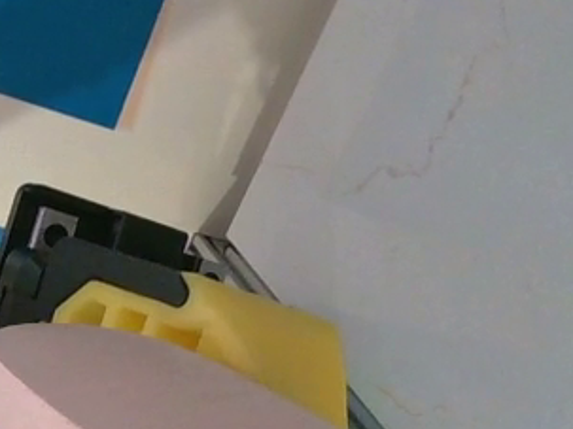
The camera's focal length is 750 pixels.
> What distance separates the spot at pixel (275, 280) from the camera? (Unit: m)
0.647m.
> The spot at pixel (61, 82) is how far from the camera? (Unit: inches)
25.9in.
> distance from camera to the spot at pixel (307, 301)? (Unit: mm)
605mm.
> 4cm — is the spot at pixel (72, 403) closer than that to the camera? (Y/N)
N.
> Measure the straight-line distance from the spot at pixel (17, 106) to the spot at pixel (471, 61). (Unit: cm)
37.9cm.
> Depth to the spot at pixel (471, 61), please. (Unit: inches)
20.9in.
